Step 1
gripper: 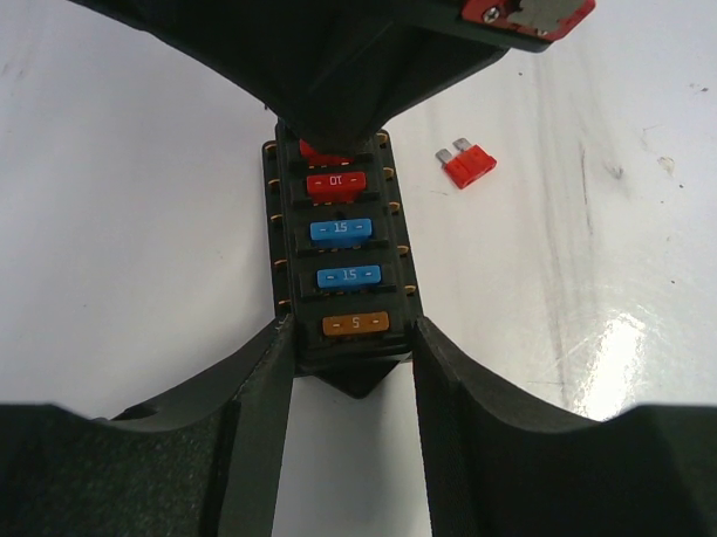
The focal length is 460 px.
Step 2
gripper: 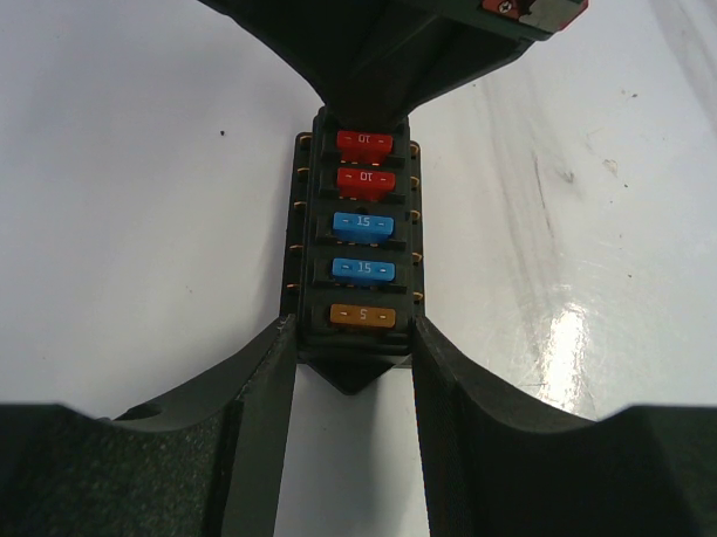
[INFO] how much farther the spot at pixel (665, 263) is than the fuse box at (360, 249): 46 mm
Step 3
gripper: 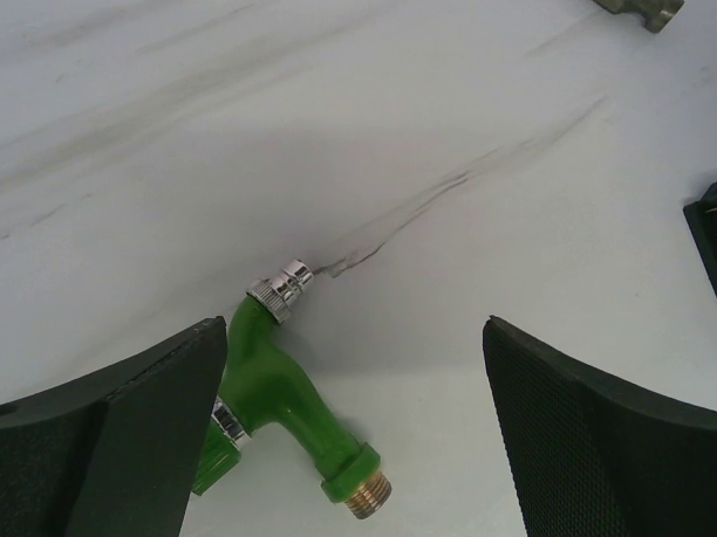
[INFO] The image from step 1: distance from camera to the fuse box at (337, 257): 144 mm
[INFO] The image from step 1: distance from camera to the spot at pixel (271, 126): 194 mm
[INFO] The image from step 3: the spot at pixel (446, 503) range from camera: 208 mm
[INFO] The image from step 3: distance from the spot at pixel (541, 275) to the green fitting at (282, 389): 145 mm
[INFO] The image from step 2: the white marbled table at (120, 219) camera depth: 175 mm
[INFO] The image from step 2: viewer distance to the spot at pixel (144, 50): 205 mm
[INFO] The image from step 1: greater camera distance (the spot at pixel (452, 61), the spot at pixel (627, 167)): The spot at pixel (627, 167)
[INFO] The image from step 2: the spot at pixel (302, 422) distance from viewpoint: 156 mm
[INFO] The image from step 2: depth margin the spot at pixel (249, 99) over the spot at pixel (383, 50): 89 mm
